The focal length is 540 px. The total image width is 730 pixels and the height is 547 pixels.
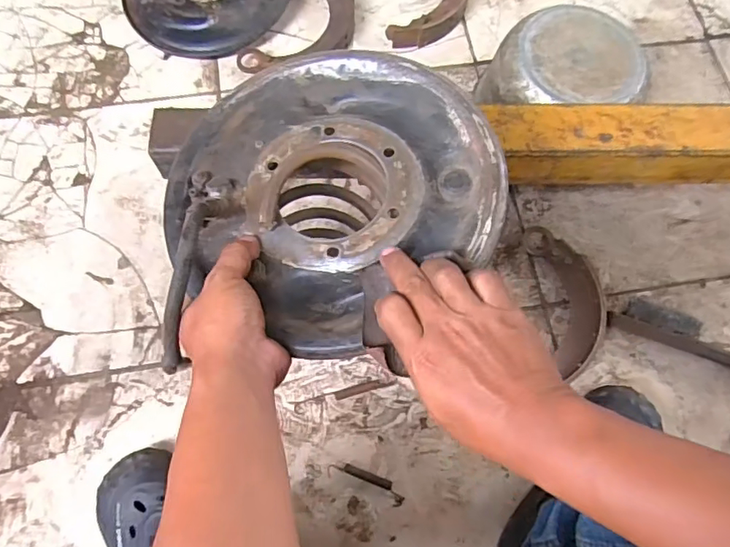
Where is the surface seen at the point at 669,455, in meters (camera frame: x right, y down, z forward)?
(0.147, 0.088, 0.259)

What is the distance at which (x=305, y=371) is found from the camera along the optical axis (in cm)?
68.2

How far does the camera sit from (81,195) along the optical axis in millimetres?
749

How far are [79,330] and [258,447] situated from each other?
0.494m

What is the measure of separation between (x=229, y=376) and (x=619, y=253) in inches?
24.17

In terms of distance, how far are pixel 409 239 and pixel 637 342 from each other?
45.0 cm

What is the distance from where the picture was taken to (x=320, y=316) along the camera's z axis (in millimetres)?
409

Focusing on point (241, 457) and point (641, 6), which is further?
point (641, 6)

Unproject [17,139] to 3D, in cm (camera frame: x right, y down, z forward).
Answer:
(-49.6, -19.2, 77.1)

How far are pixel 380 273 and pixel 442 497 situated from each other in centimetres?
38.2

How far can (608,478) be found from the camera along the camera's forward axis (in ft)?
0.872

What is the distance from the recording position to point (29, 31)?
32.48 inches

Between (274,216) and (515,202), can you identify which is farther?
(515,202)

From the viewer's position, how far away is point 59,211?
736mm

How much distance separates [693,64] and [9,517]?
3.781 feet

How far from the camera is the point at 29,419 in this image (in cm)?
65.2

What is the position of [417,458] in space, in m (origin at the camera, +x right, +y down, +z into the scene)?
(0.065, 0.226, 0.657)

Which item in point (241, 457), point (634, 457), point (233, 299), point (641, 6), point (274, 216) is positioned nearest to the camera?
point (634, 457)

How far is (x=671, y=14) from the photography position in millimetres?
880

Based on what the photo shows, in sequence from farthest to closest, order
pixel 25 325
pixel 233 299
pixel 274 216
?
pixel 25 325
pixel 274 216
pixel 233 299

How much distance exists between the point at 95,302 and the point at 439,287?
53.5 centimetres

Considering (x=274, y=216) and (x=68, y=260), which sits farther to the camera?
(x=68, y=260)

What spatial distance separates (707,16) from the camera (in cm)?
88.2
